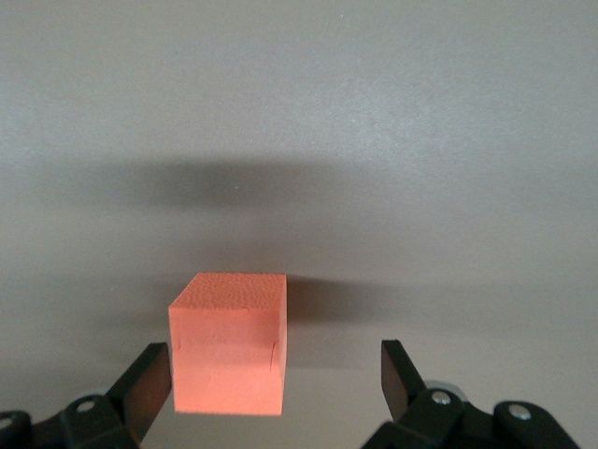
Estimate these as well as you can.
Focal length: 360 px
State the gripper-frame displacement from the fingertips to the block at [227, 317].
Answer: left by 0.9 inches / up by 0.7 inches / forward by 0.1 inches
